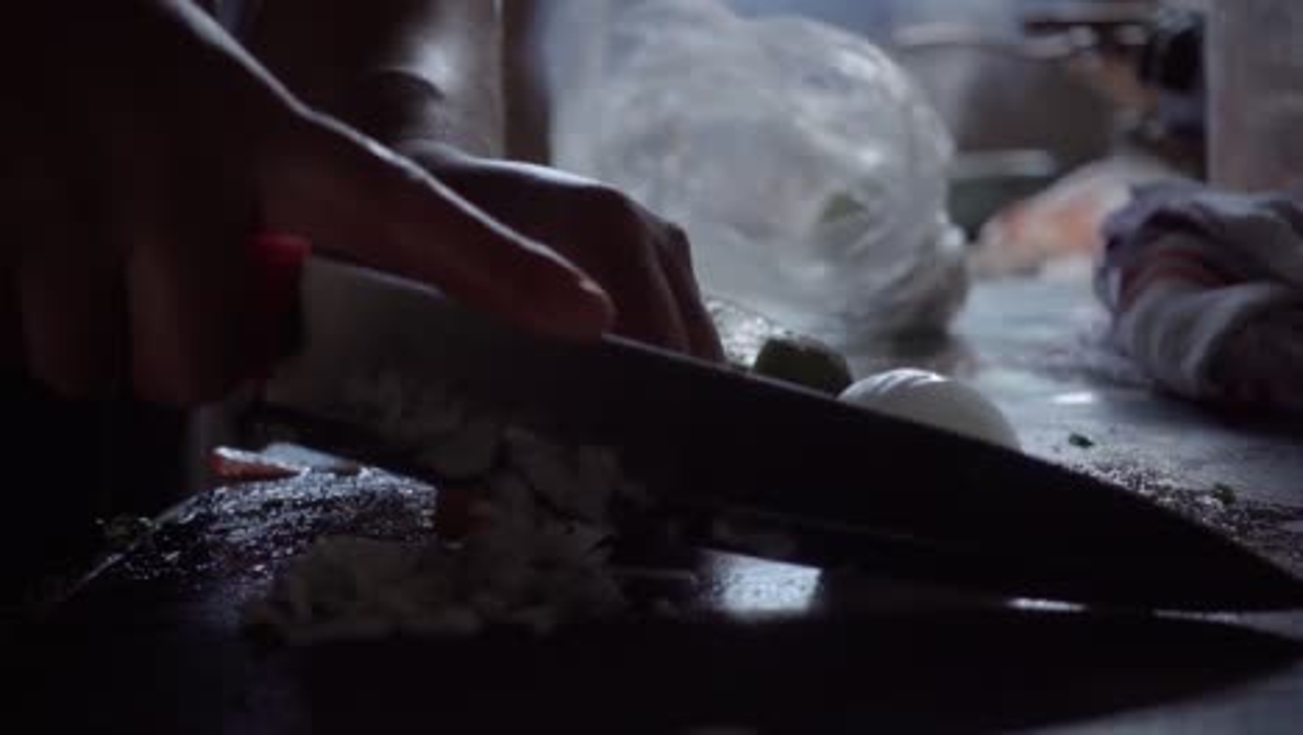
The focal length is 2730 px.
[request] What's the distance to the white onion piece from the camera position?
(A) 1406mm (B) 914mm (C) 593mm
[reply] B
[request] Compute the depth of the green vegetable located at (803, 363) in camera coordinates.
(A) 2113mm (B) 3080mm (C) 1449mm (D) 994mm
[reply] D
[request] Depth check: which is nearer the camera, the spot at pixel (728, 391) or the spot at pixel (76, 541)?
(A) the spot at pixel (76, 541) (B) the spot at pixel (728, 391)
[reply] B
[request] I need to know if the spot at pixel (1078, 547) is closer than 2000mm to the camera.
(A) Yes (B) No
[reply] A
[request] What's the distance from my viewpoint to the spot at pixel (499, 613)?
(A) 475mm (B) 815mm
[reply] B
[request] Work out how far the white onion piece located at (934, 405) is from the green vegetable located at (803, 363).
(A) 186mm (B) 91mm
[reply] B
